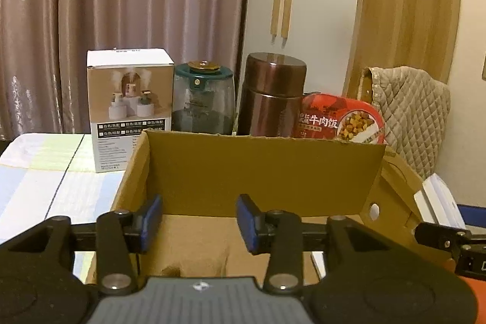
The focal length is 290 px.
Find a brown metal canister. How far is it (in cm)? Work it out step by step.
Position in the image: (271, 94)
Edges: (240, 91), (301, 100)
Size in the image = √((301 − 240)² + (100 − 91)²) = 62 px
Physical size ≈ 10.9 cm
Depth = focal length × physical size / size in the image = 290 × 10.9 / 62 = 51.0 cm
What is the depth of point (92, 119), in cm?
41.3
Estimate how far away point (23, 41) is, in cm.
114.4
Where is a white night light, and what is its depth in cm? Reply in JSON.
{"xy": [437, 201], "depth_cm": 16.5}
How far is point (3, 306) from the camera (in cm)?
4.2
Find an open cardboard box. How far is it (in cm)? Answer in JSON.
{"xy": [265, 174], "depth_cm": 35.1}
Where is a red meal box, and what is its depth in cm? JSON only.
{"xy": [342, 121], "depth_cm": 52.1}
